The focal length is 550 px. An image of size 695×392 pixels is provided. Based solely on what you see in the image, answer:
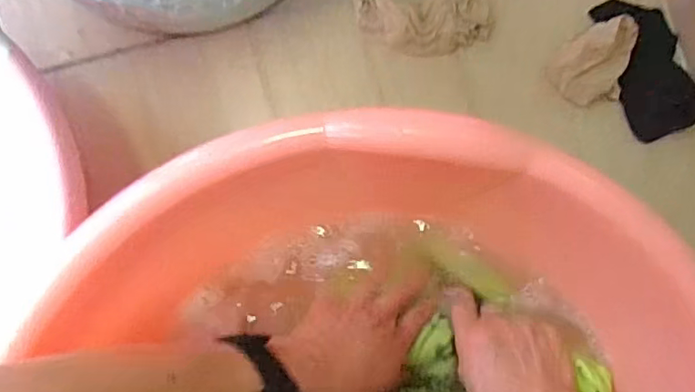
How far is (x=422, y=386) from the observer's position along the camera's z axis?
17.07 inches

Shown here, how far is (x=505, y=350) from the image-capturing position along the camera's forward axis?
15.62 inches

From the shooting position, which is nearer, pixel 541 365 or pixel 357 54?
pixel 541 365

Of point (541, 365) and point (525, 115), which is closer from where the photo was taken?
point (541, 365)

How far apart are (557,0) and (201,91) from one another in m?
0.350

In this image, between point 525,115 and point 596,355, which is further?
point 525,115

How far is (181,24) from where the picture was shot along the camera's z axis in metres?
0.473

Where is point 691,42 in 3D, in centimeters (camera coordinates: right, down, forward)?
(32.4, -14.5, 49.2)

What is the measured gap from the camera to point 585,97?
1.626ft

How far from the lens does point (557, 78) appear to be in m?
0.497

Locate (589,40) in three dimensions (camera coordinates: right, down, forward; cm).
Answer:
(21.4, -13.6, 46.9)

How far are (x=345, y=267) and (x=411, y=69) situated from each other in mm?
205

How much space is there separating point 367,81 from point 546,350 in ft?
0.946

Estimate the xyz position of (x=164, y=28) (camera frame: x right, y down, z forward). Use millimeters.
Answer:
(-150, -138, 483)

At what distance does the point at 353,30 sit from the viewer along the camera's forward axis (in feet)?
1.705

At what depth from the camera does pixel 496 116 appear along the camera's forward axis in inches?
20.13

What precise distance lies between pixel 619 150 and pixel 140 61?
454 millimetres

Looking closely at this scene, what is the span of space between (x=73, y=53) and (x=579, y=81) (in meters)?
0.466

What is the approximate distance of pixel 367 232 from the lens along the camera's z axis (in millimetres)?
443

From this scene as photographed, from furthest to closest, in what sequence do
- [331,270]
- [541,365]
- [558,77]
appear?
[558,77] → [331,270] → [541,365]

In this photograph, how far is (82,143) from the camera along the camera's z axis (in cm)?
52.3

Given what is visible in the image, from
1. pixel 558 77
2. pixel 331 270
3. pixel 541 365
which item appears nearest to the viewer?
pixel 541 365

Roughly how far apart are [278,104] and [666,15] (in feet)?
1.261
